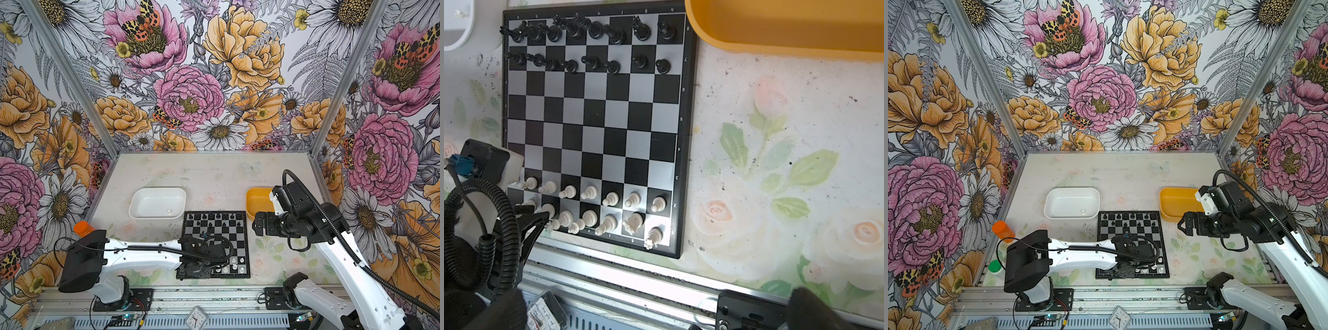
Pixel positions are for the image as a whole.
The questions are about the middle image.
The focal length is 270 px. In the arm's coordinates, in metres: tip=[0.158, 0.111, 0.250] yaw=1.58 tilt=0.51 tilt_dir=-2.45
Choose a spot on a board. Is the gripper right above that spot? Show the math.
Board: pixel (596, 126)
Spot straight below the gripper: (722, 176)
Gap right in the picture: about -0.158 m
Gap up in the picture: about 0.056 m
Picture right, in the arm's axes = (cos(yaw), sin(yaw)) = (cos(1.58), sin(1.58)) = (-0.009, 1.000)
Picture up, in the arm's axes = (-sin(yaw), cos(yaw)) = (-1.000, -0.009)
Move = gap right * picture right + gap up * picture up = -0.158 * (-0.009, 1.000) + 0.056 * (-1.000, -0.009) = (-0.055, -0.159) m
Goal = tip + move = (0.158, 0.111) + (-0.055, -0.159) = (0.103, -0.048) m
Distance to move = sqrt((-0.055)^2 + (-0.159)^2) = 0.168 m
Lined up (within 0.02 m)? 0.168 >= 0.02, so no
